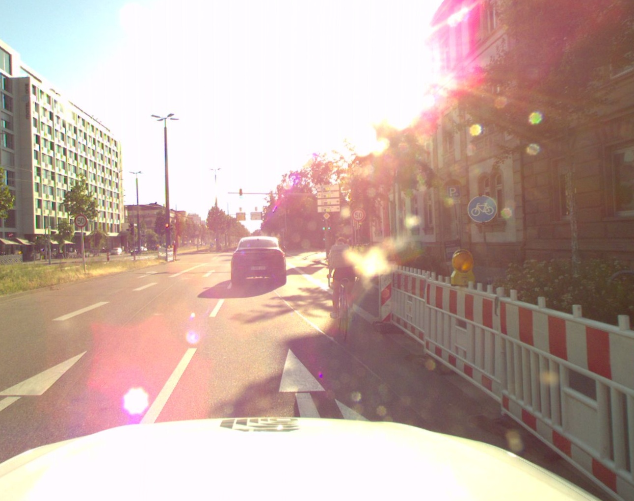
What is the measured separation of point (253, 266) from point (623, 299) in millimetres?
10553

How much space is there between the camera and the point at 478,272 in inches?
713

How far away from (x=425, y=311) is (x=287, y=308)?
5.08 meters

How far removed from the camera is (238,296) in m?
13.3

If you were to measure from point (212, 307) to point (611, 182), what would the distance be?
11298mm

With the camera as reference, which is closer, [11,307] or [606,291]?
[606,291]

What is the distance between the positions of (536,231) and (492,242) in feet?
10.9

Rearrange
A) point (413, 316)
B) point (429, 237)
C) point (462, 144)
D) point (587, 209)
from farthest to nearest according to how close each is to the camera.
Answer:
point (429, 237) → point (462, 144) → point (587, 209) → point (413, 316)

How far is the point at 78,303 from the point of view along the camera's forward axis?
11.6 m

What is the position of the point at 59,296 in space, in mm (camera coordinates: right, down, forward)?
(-7718, 1355, 13252)

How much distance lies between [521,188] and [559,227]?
2.56 meters

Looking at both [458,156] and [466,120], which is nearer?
[466,120]

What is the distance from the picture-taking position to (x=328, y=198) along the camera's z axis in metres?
38.8

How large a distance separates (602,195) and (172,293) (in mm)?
12510

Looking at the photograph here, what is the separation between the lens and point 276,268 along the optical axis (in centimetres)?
1637

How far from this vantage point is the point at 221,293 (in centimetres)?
1408

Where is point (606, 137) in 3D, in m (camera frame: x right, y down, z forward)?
(7.61, -3.03, 13.96)

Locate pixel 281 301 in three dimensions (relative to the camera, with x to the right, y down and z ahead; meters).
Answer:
(-0.99, 1.27, 12.18)

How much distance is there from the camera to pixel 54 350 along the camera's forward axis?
6490mm

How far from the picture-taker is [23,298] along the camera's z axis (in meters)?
12.7

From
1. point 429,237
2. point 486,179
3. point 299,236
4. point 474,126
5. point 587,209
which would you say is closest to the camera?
point 474,126

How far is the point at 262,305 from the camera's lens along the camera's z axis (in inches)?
449

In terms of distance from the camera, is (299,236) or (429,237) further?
(299,236)
